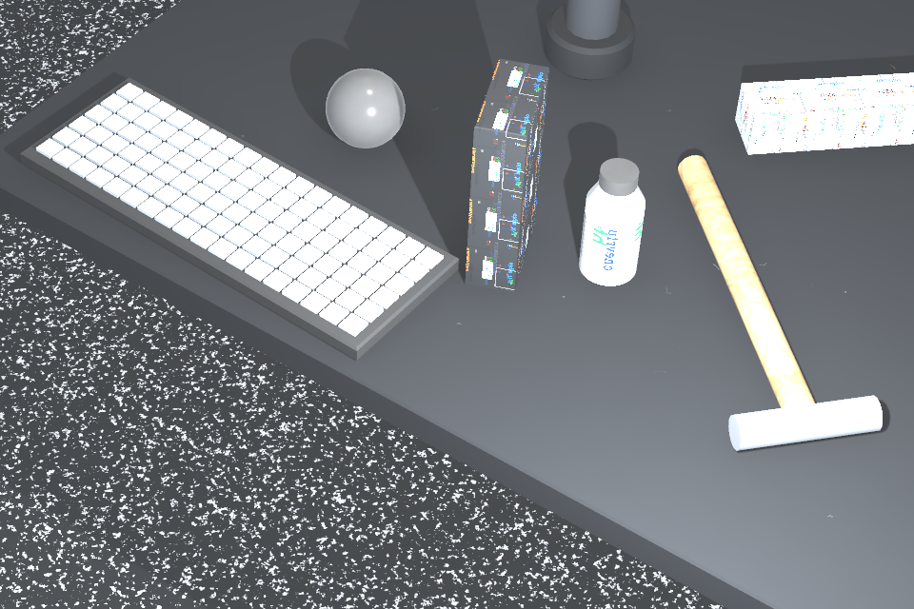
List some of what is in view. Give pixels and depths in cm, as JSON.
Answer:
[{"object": "keyboard", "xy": [243, 216], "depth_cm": 163.8}, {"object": "ball", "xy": [365, 108], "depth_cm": 168.0}]

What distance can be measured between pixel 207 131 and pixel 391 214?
177mm

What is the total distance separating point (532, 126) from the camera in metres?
1.519

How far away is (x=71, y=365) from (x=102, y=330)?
0.070 metres

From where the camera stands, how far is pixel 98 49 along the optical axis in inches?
119.29

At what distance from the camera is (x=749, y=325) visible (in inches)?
61.88

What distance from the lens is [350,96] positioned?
168.2cm

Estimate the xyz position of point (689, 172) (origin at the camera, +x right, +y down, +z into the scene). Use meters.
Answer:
(0.192, -0.109, 1.688)

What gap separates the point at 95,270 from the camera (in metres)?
2.701

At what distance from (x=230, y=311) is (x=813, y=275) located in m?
0.466

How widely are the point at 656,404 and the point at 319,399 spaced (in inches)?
42.18

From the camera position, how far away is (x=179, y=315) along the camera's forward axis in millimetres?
2648

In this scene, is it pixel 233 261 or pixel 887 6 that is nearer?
pixel 233 261

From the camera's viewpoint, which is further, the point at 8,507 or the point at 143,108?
the point at 8,507

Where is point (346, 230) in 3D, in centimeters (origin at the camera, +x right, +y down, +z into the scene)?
(-8.9, -5.9, 163.0)

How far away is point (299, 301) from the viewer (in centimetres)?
157.6

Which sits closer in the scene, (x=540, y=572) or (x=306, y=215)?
(x=306, y=215)

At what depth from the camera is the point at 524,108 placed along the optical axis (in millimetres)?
1517
